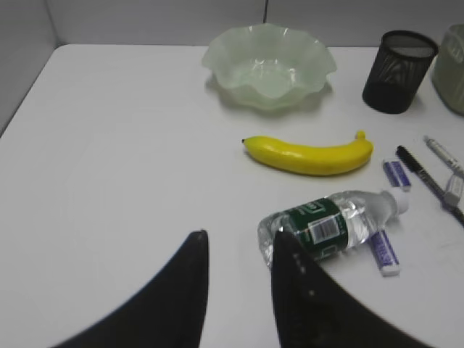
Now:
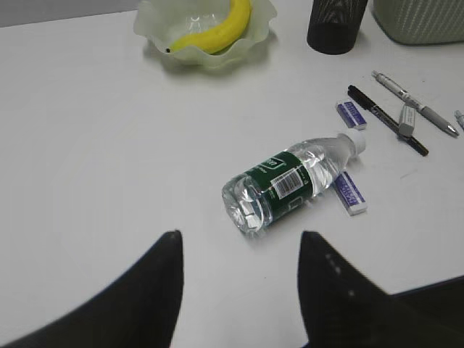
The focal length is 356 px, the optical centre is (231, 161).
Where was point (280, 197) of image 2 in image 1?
[315, 242]
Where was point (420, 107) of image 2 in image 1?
out of view
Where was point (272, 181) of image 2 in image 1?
[309, 224]
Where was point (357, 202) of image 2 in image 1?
[391, 263]
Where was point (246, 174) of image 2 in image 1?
[285, 213]
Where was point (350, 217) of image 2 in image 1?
[382, 277]
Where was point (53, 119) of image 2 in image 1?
[115, 131]
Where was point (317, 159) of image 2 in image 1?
[357, 211]
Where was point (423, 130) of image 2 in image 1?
out of view
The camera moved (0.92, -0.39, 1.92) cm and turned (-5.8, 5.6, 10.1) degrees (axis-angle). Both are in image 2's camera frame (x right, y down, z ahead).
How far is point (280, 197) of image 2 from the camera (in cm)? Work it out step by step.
Match in image 1: (315, 242)
Lens distortion: small
Corrected for the turn = (315, 242) rotated by (5.8, -5.6, -10.1) degrees = (287, 191)
Disparity in x = 287 - 280 = 7 px, too small to triangulate
Depth by eye ≈ 35.0 cm
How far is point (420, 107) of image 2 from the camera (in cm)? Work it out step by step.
Match in image 1: out of view, so can't triangulate
Depth by eye ≈ 48.3 cm
